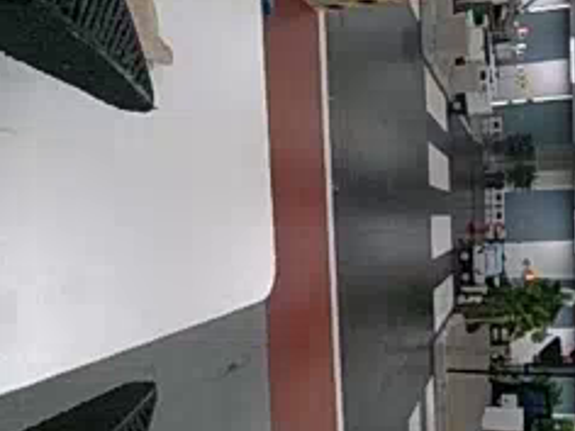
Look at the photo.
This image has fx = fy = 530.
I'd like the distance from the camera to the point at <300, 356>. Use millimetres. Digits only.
2682
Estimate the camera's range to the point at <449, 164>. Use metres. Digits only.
8.484
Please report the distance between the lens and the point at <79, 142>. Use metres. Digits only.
0.356
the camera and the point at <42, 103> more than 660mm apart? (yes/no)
No.
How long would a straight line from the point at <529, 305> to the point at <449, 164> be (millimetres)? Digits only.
2710
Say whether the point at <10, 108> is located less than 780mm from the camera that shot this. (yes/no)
Yes.
